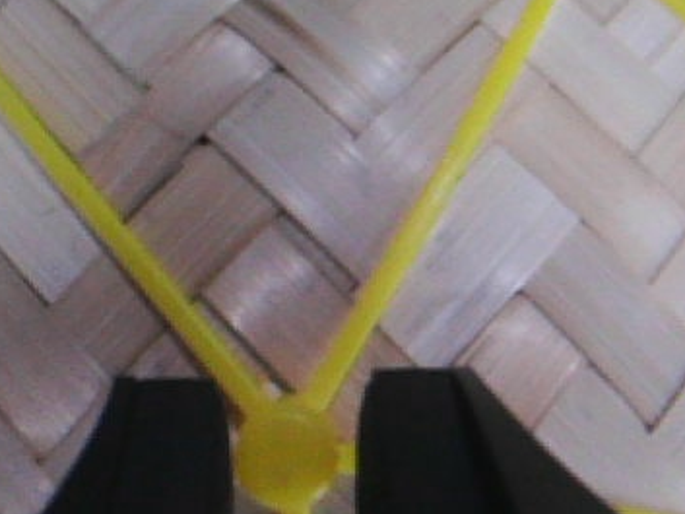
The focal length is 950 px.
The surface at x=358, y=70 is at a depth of 14.8 cm.
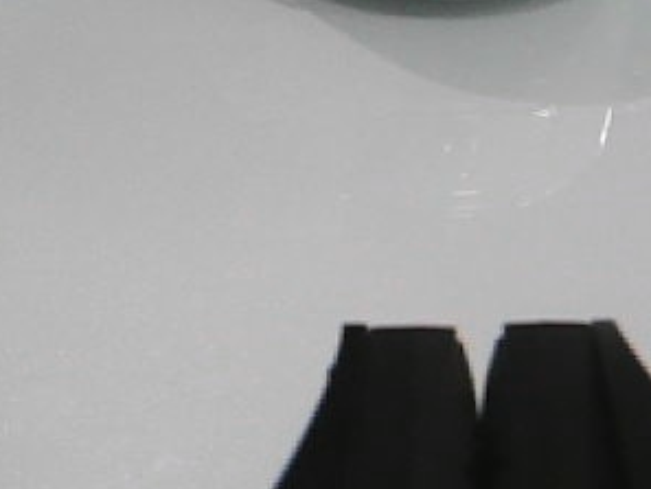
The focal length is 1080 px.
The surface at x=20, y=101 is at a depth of 55.0 cm.
